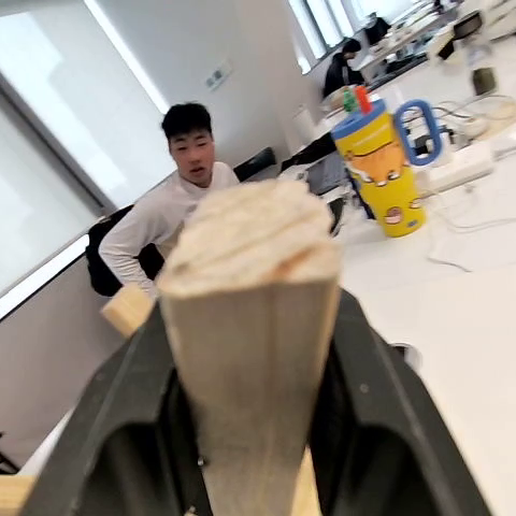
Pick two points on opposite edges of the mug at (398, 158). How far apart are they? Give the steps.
True size ≈ 17.3 cm
Opposite edges: (372, 105), (420, 202)
Apparent size = sqrt((420 - 372)^2 + (202 - 105)^2) = 108 px
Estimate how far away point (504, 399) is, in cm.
27.1
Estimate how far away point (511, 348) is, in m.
0.299
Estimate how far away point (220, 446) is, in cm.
7.0
